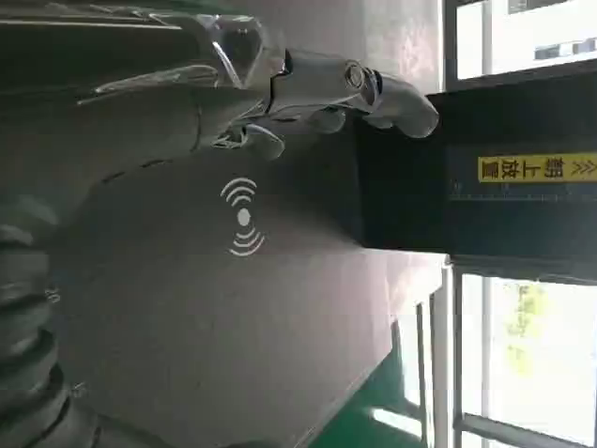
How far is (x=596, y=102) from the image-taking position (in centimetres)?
23.5

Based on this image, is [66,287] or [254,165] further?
[254,165]

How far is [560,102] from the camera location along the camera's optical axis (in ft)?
0.82

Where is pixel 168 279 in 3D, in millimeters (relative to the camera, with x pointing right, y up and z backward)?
(-65, -28, -211)

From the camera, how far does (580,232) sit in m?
0.25

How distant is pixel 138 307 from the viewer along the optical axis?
19.5 centimetres

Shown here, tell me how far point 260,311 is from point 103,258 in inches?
4.71

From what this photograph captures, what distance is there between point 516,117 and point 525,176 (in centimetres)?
4.2

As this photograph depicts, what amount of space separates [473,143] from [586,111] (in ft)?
0.25

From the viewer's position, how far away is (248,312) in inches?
10.39

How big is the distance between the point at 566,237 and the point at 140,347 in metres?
0.27

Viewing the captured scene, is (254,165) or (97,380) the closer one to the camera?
(97,380)

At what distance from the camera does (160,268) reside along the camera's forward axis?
20.7 centimetres

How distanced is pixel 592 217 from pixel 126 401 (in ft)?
0.95

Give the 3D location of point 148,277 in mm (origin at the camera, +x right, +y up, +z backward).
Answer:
(-72, -26, -201)

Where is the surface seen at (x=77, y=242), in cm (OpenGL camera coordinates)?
(-9.0, -0.8, -17.3)

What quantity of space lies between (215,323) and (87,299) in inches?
3.09

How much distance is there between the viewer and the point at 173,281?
214mm

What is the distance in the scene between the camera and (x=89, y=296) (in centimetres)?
17.7

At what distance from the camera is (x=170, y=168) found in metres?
0.22
